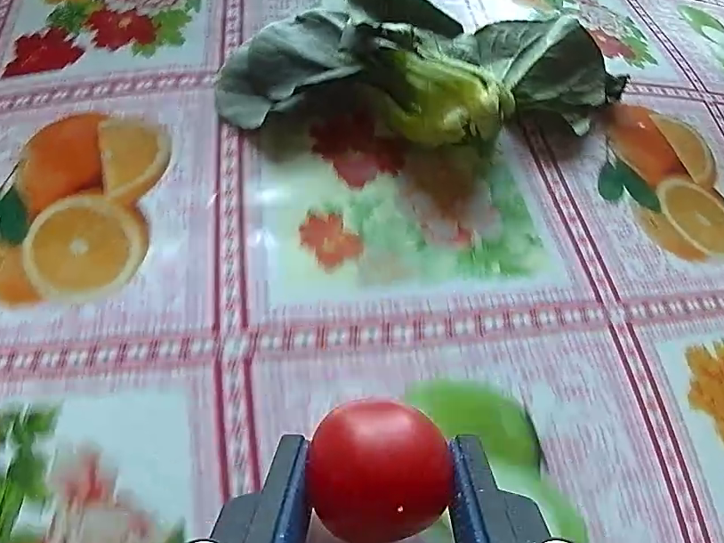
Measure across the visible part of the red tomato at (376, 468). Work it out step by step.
True size: about 3.1 cm
Opposite edges: (355, 401), (400, 539)
Size in the image = sqrt((400 - 355)^2 + (539 - 401)^2) = 145 px
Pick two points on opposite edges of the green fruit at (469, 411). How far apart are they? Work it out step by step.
True size: about 4.0 cm
Opposite edges: (421, 383), (542, 455)
Size in the image = sqrt((542 - 421)^2 + (455 - 383)^2) = 141 px
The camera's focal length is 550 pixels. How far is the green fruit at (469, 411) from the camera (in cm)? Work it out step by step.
Depth = focal length * true size / size in the image = 550 * 4.0 / 141 = 15.6 cm
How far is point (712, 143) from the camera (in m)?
0.235
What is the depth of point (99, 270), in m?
0.158
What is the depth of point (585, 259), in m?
0.187
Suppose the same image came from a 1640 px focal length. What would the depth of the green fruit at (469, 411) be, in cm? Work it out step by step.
Depth = focal length * true size / size in the image = 1640 * 4.0 / 141 = 46.5 cm
